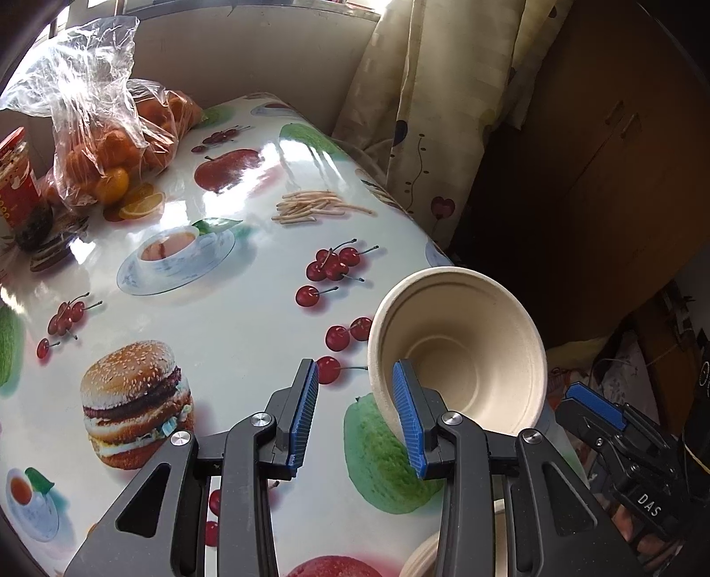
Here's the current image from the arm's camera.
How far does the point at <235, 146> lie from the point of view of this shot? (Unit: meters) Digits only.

0.277

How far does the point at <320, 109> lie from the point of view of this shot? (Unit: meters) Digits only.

0.501

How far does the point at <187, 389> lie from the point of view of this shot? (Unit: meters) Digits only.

0.144

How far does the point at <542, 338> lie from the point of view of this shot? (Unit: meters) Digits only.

0.745

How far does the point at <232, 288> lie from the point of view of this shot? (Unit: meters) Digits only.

0.189

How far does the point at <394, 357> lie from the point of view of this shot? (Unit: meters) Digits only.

0.174

